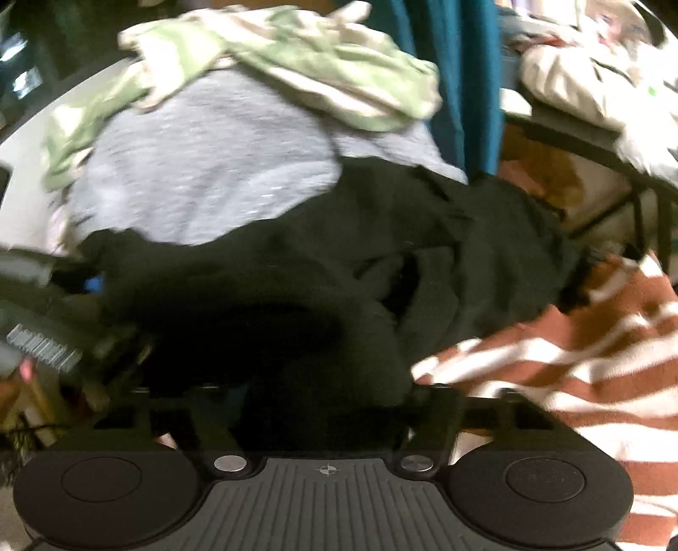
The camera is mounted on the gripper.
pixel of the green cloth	(318,72)
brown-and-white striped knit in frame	YES
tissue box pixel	tissue box not visible
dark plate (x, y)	no dark plate in this image
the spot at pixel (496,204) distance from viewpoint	22.8 cm
